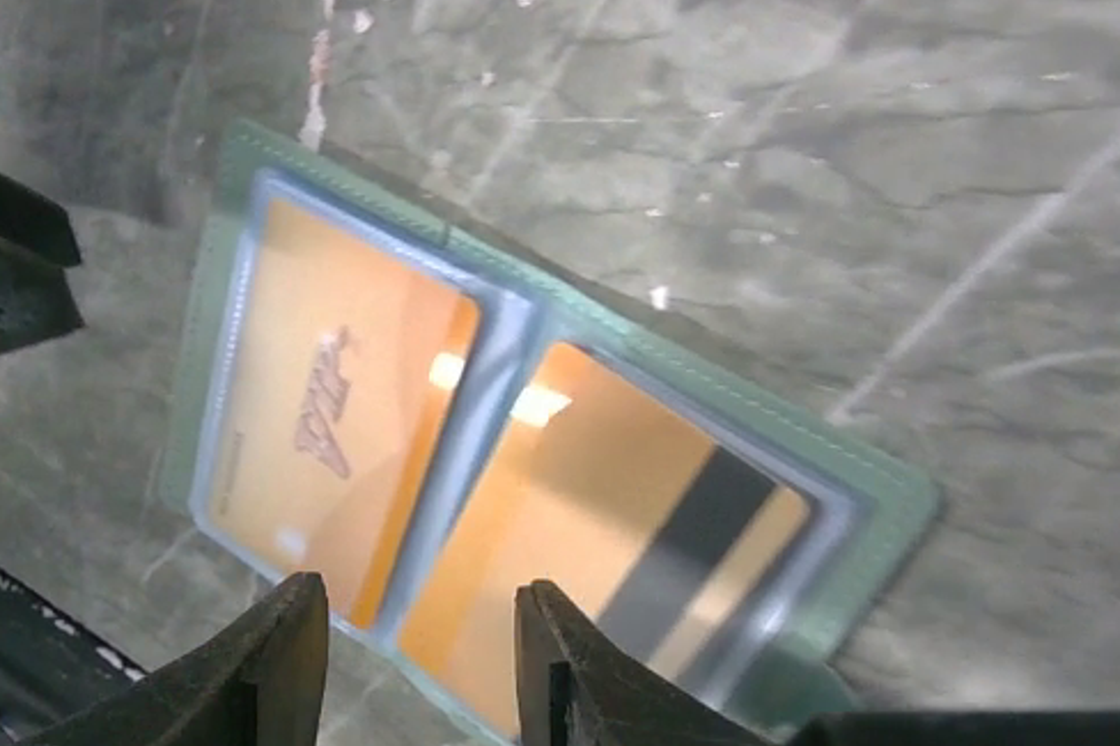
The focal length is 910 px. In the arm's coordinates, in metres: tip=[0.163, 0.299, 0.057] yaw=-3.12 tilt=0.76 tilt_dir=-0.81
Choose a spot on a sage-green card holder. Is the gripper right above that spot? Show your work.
Sage-green card holder: at (416, 421)
Going straight down, the gripper lands at: (542, 515)
Offset right in the image: about -0.033 m
Offset up in the image: about 0.014 m
Image right, in the arm's axes = (cos(yaw), sin(yaw)) = (cos(-3.12), sin(-3.12)) = (-1.000, -0.022)
Image up, in the arm's axes = (-sin(yaw), cos(yaw)) = (0.022, -1.000)
Move = offset right * image right + offset up * image up = -0.033 * (-1.000, -0.022) + 0.014 * (0.022, -1.000) = (0.033, -0.013) m
Target = tip + move = (0.163, 0.299) + (0.033, -0.013) = (0.196, 0.286) m
Length of the move = sqrt(0.033^2 + (-0.013)^2) = 0.035 m
Lined up (within 0.02 m)? 0.035 >= 0.02, so no
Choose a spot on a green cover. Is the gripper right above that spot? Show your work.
Green cover: at (788, 687)
Going straight down, the gripper lands at: (542, 515)
Offset right in the image: about 0.049 m
Offset up in the image: about -0.026 m
Image right, in the arm's axes = (cos(yaw), sin(yaw)) = (cos(-3.12), sin(-3.12)) = (-1.000, -0.022)
Image up, in the arm's axes = (-sin(yaw), cos(yaw)) = (0.022, -1.000)
Move = offset right * image right + offset up * image up = 0.049 * (-1.000, -0.022) + (-0.026) * (0.022, -1.000) = (-0.050, 0.025) m
Target = tip + move = (0.163, 0.299) + (-0.050, 0.025) = (0.113, 0.324) m
Length of the move = sqrt((-0.050)^2 + 0.025^2) = 0.056 m
Lined up (within 0.02 m)? 0.056 >= 0.02, so no
